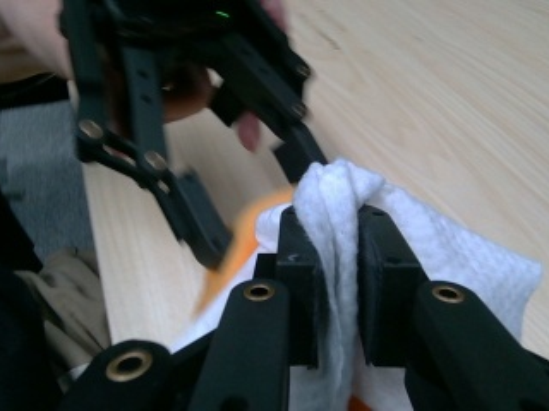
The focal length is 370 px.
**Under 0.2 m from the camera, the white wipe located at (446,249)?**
Yes

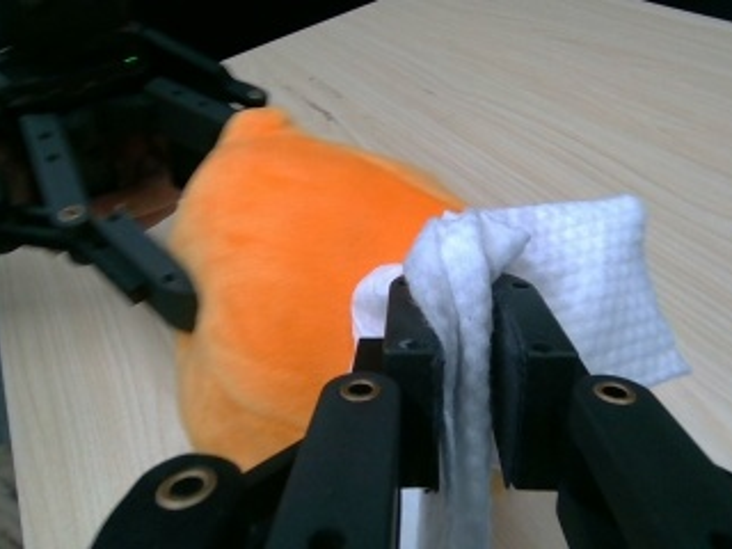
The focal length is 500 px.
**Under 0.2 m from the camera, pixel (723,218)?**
No

